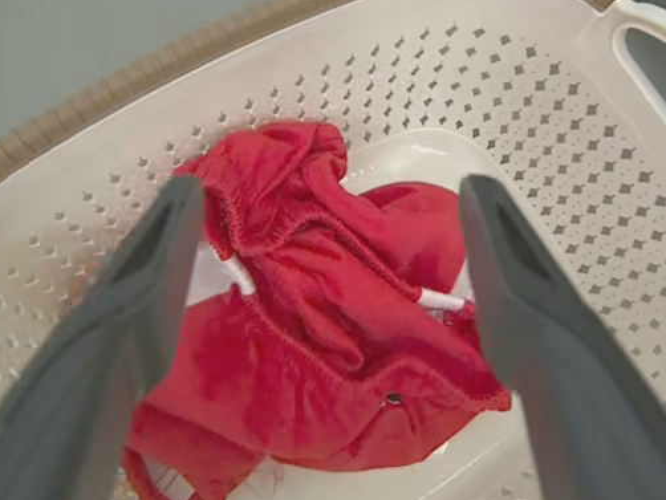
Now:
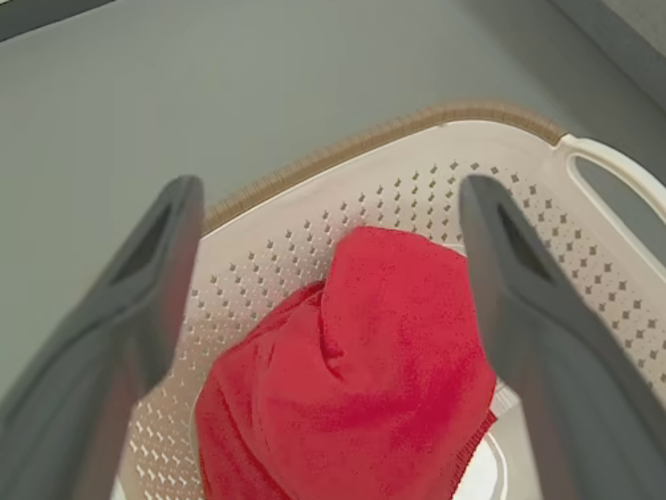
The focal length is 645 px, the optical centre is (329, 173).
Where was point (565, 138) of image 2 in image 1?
[620, 2]
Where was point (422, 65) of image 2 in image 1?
out of view
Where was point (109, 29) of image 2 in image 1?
out of view
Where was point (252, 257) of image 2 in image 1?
[171, 148]
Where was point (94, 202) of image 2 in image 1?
out of view
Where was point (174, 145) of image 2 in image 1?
out of view
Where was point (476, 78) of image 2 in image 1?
out of view
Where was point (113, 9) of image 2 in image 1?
out of view
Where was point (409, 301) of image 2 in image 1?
[385, 213]
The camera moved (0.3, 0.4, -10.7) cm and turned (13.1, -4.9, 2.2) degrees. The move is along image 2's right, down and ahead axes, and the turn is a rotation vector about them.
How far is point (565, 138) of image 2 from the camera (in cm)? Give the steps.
In image 1: (620, 2)
Lens distortion: small
With the camera's turn undone = (620, 2) rotated by (-13.1, 4.9, -2.2) degrees = (673, 137)
Disparity in x = 673 - 565 = 108 px
Pixels from centre = 673 - 329 = 344 px
Depth = (focal length * move right - pixels from centre * move ahead) / disparity = (645 * 0.3 - 344 * (-10.7)) / 108 = (193.5 - (-3680.8)) / 108 = 3874.3 / 108 = 35.9 cm
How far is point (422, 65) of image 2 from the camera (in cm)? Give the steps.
In image 1: out of view, so can't triangulate
Depth by eye ≈ 57.3 cm
